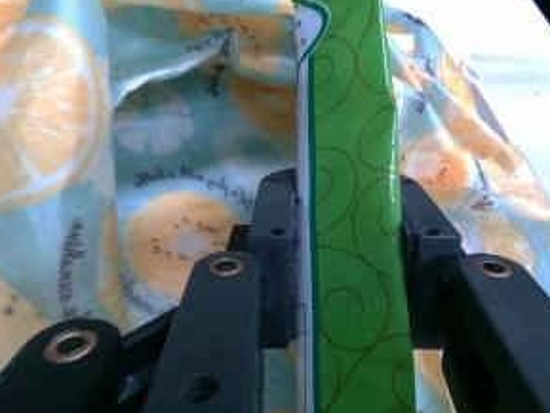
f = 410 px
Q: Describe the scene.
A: Two dark gripper fingers are on either side of an upright, shiny package decorated with thin swirls. Behind it is a rumpled light blue cloth printed with fruit slices and lettering. The upper right of the view is bright and washed out.
Q: Is the point at (242, 179) at a shallower depth than the point at (109, 294)?
A: no
Q: From this vantage point, how far off is the point at (198, 14) (centimeters)? Number only.
A: 14.9
Q: Quick one: the packet located at (353, 168) nearer the lens than the point at (56, 103)?
A: yes
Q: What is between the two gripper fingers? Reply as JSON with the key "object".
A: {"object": "green and white packet with swirl pattern"}
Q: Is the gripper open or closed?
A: Partly open, around a packet
